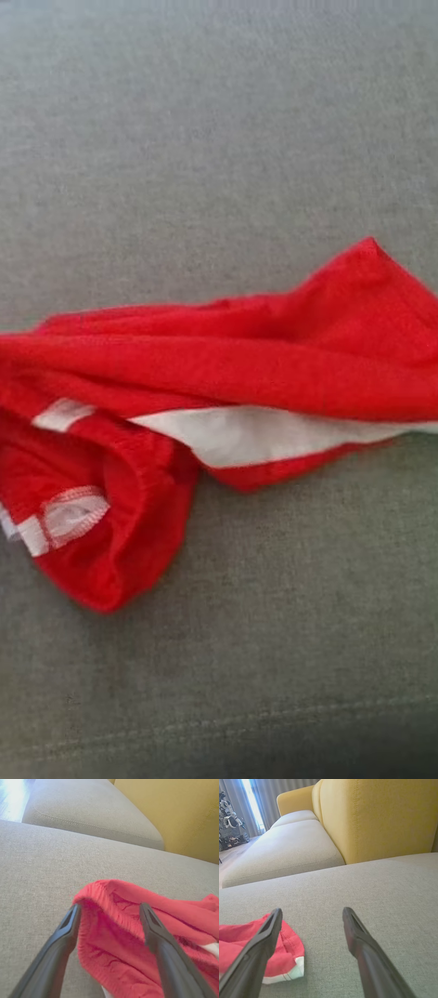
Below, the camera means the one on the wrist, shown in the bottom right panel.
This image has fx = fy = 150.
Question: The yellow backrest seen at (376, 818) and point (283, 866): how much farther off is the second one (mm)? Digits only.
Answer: 95

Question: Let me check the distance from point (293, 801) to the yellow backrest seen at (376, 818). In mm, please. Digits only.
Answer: 2534

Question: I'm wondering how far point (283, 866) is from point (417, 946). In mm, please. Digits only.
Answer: 545

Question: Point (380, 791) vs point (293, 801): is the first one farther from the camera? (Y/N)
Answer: N

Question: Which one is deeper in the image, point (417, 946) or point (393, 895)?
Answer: point (393, 895)

